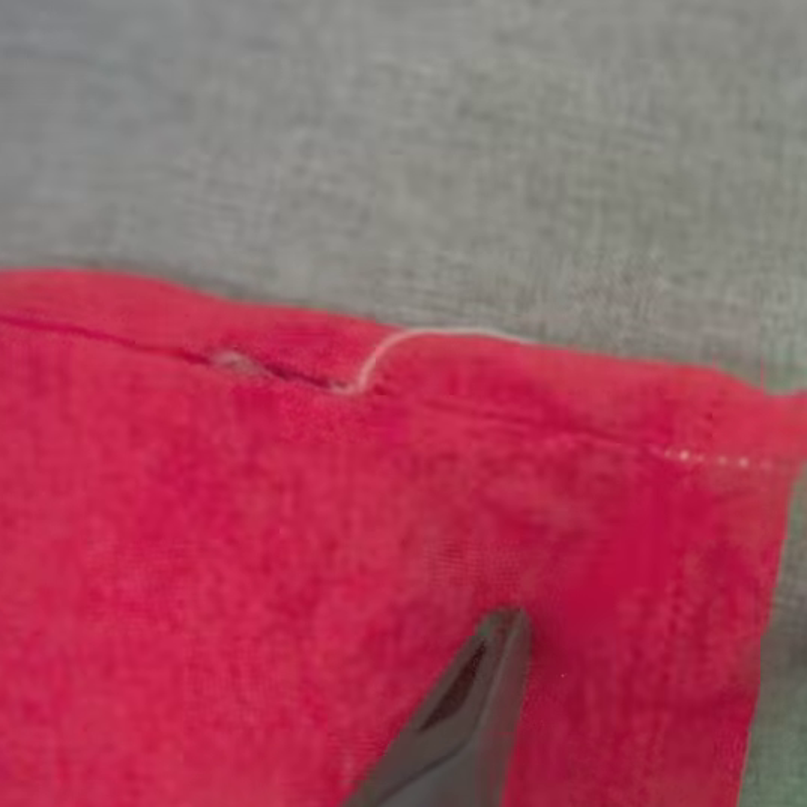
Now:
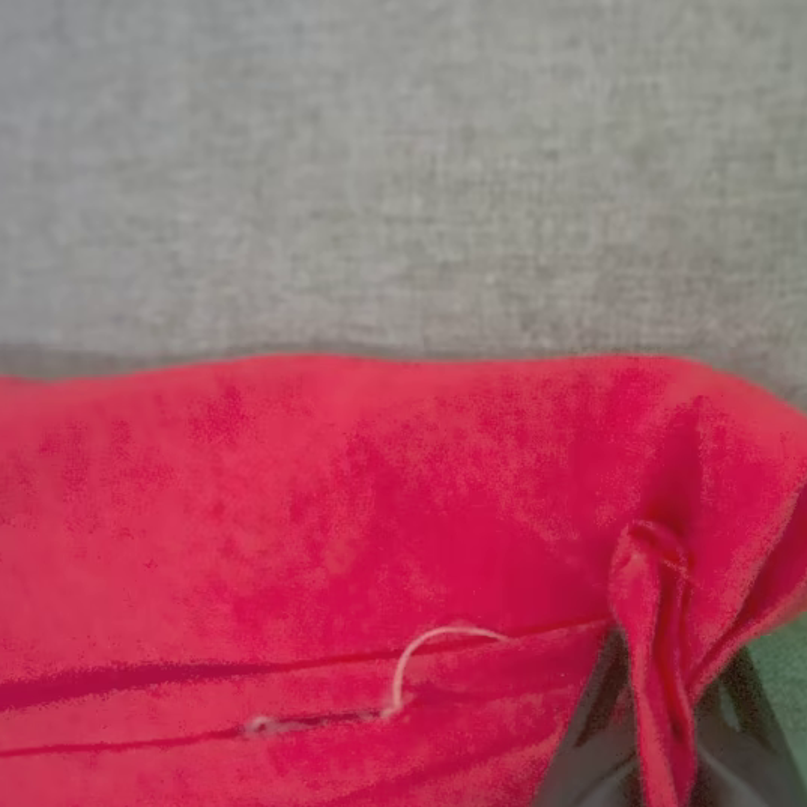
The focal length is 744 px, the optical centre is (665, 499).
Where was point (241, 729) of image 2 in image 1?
moved
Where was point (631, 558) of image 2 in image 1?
moved
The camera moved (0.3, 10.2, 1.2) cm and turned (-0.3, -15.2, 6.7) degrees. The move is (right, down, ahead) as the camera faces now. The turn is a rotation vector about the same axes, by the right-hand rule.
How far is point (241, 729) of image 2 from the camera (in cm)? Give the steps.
In image 1: it moved, so can't triangulate
Estimated depth ≈ 9.9 cm
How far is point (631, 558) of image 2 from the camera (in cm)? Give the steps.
In image 1: it moved, so can't triangulate
Estimated depth ≈ 8.3 cm
